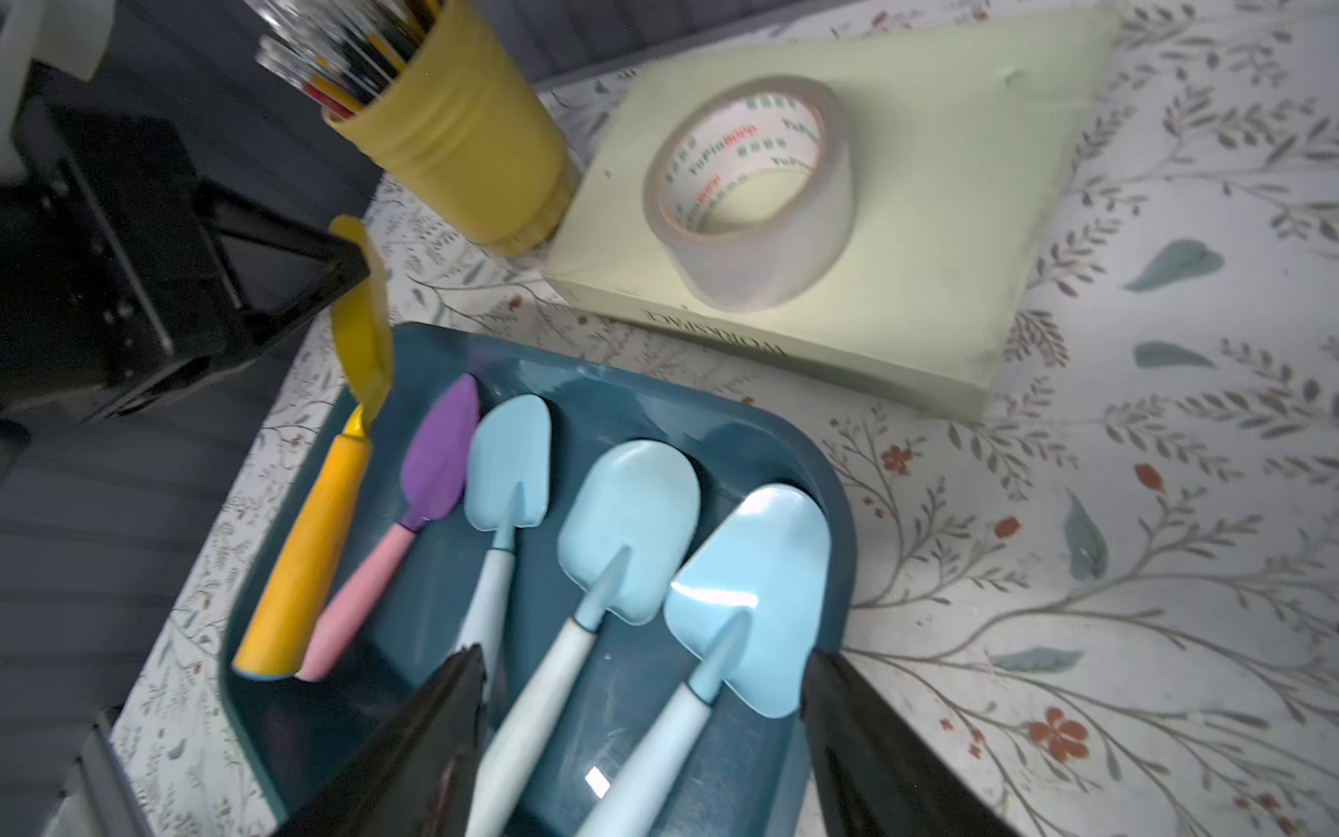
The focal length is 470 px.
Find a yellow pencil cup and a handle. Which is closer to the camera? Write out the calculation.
Yellow pencil cup: pixel (457, 129), depth ~ 28.3 cm
Handle: pixel (685, 719), depth ~ 20.6 cm
Comparison: 20.6 < 28.3
Closer to the camera: handle
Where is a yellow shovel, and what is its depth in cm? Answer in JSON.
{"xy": [272, 649], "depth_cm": 18.0}
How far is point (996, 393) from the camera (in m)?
0.21
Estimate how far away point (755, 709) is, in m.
0.20
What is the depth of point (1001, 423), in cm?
20.8
